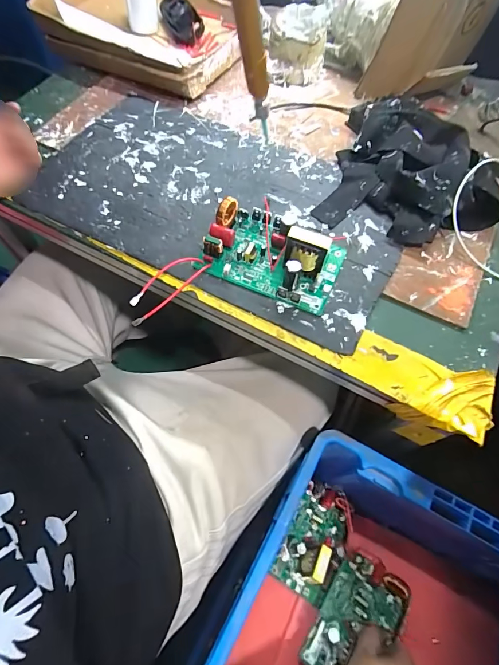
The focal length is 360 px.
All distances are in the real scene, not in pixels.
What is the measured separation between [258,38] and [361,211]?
0.698ft

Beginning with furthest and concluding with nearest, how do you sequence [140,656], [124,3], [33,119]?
[124,3] → [33,119] → [140,656]

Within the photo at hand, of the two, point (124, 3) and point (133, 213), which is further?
point (124, 3)

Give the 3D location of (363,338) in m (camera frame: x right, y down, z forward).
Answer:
(0.116, 0.005, 0.375)

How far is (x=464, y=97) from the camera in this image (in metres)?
0.56

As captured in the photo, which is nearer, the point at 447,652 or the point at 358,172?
the point at 358,172

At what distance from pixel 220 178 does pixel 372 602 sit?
61.2cm

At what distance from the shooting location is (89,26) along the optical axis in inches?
24.01

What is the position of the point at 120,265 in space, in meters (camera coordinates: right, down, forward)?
(-0.155, -0.081, 0.430)

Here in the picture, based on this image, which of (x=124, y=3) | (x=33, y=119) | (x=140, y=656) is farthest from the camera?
(x=124, y=3)

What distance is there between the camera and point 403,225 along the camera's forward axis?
41.6cm

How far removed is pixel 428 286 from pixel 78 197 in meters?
0.43

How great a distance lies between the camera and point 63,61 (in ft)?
1.94

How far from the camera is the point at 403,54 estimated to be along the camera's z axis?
18.14 inches

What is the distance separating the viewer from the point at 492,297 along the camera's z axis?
1.325 ft

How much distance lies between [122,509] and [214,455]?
0.11 meters

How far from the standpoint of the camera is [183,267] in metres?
0.41

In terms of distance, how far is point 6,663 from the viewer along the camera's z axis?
0.17 meters

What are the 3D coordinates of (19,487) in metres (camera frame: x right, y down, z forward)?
(-0.150, 0.100, 0.239)

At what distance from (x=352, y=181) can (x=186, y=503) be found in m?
0.42

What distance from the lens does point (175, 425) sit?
0.44m

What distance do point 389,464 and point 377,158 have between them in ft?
1.25

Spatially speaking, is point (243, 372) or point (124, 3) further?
point (124, 3)
